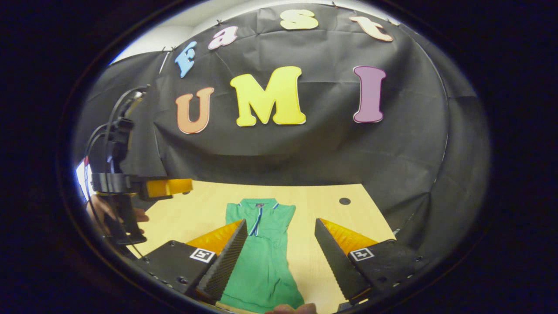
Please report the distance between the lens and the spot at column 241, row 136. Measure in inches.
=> About 26.7 in
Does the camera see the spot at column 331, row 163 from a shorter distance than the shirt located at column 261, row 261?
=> No
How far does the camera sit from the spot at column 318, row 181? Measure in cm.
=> About 71.0 cm
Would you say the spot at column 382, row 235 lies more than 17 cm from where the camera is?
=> Yes
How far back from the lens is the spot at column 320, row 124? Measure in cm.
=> About 57.2 cm
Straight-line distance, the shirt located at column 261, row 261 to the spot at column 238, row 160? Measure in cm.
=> About 57.6 cm
